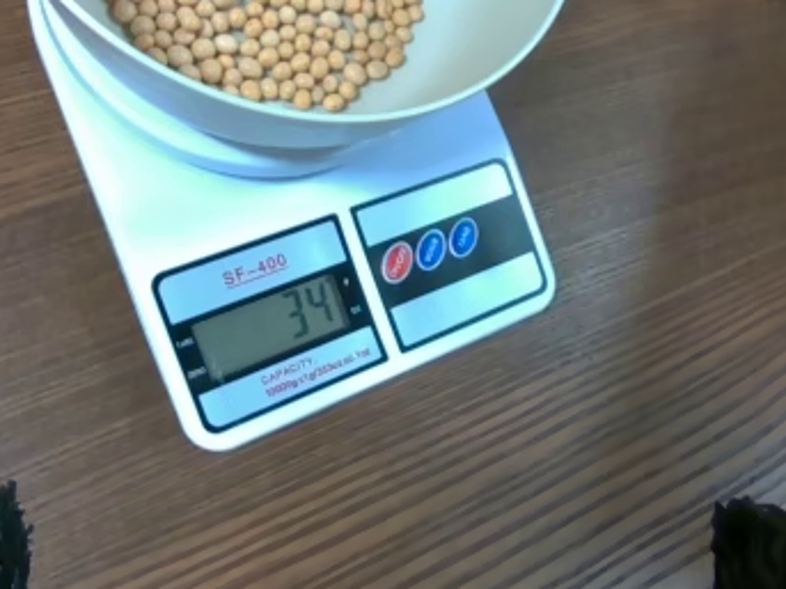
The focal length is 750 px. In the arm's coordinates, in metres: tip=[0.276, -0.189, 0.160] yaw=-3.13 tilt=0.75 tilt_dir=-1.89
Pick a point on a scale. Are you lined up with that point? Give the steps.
Scale: pixel (328, 262)
Where the gripper would land if lowered vertically: (240, 483)
Offset right in the image ≈ 0.024 m
Offset up in the image ≈ 0.076 m
Image right, in the arm's axes = (cos(yaw), sin(yaw)) = (cos(-3.13), sin(-3.13)) = (-1.000, -0.012)
Image up, in the arm's axes = (-sin(yaw), cos(yaw)) = (0.012, -1.000)
Move = offset right × image right + offset up × image up = 0.024 × (-1.000, -0.012) + 0.076 × (0.012, -1.000) = (-0.023, -0.076) m
Goal = tip + move = (0.276, -0.189) + (-0.023, -0.076) = (0.253, -0.265) m
Length of the move = √((-0.023)² + (-0.076)²) = 0.079 m
Lined up (within 0.02 m)? 0.079 ≥ 0.02, so no
